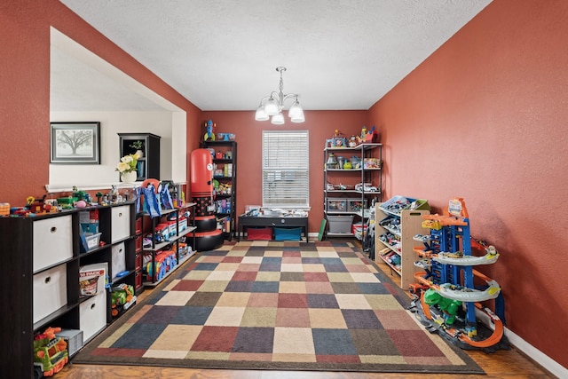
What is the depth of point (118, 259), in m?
2.717
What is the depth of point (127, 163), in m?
3.154
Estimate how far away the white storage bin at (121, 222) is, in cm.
267.8
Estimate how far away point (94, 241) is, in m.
2.284
